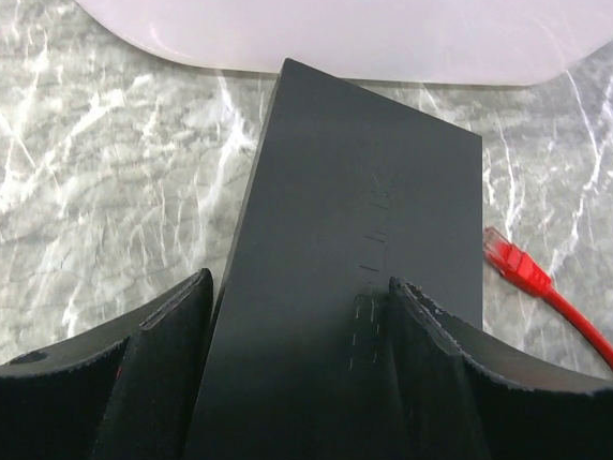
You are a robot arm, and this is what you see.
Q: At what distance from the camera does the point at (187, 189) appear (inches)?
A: 6.6 in
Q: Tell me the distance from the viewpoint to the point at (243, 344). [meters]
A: 0.125 m
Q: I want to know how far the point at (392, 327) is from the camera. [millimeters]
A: 138 mm
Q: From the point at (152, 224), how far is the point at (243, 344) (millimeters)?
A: 63 mm
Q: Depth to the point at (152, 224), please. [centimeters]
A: 15.9 cm
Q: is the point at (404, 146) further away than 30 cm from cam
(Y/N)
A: N
